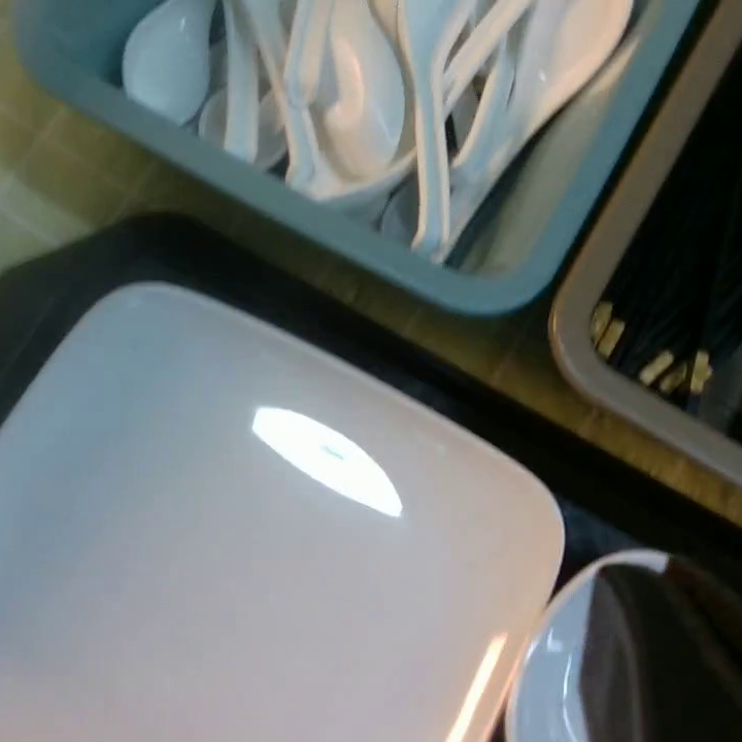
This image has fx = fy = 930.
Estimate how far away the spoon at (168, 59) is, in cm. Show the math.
Physical size ≈ 3.4 cm
Edge pixels: (124, 56), (209, 63)
Size in pixels = √((209 - 124)² + (63 - 56)²) = 85 px
Distance from the camera = focal length × physical size / size in pixels = 930 × 3.4 / 85 = 37.2 cm
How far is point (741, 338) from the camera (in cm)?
41.2
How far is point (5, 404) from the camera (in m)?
0.38
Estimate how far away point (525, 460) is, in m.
0.40
